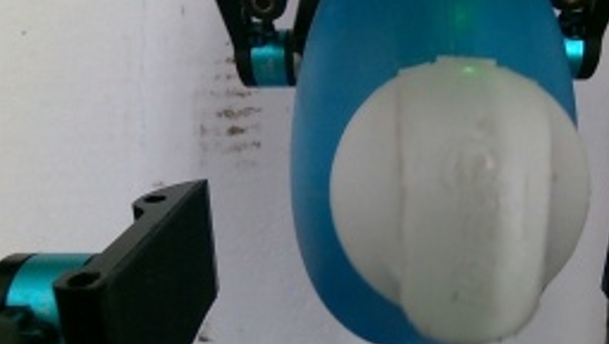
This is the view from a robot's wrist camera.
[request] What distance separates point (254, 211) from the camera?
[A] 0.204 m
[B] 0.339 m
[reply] [B] 0.339 m
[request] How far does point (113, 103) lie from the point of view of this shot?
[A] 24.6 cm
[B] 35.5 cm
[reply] [B] 35.5 cm
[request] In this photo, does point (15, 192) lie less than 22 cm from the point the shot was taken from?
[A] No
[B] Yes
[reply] [A] No
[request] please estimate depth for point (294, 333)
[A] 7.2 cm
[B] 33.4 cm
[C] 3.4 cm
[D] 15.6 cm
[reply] [B] 33.4 cm
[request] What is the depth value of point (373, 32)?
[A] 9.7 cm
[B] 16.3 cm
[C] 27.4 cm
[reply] [A] 9.7 cm
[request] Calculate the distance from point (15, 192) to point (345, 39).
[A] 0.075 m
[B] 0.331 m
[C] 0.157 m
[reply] [B] 0.331 m
